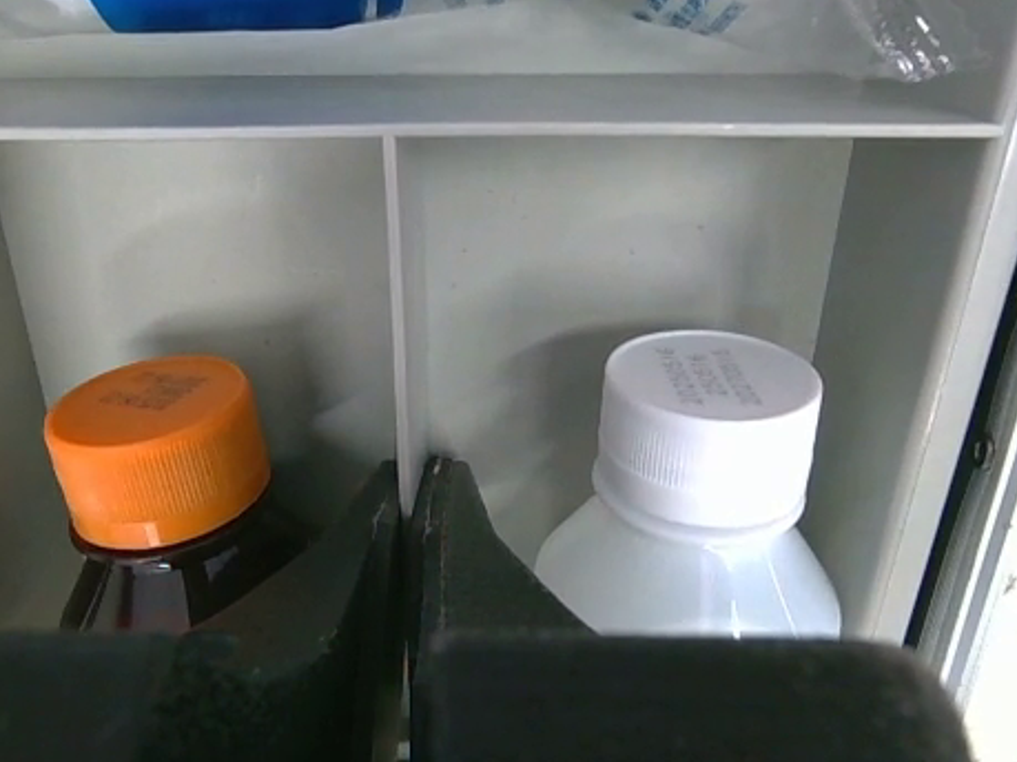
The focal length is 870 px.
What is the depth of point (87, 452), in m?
0.140
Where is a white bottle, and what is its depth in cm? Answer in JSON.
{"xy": [685, 543], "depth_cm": 13.8}
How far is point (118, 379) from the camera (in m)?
0.160
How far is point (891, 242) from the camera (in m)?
0.151
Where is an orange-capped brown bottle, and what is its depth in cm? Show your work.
Pixel: (158, 455)
Opposite edges: (69, 504), (270, 485)
Apparent span = √((270 − 69)² + (504 − 485)²) = 202 px
Physical span ≈ 3.4 cm
Depth = focal length × physical span ÷ apparent span = 870 × 3.4 ÷ 202 = 14.6 cm
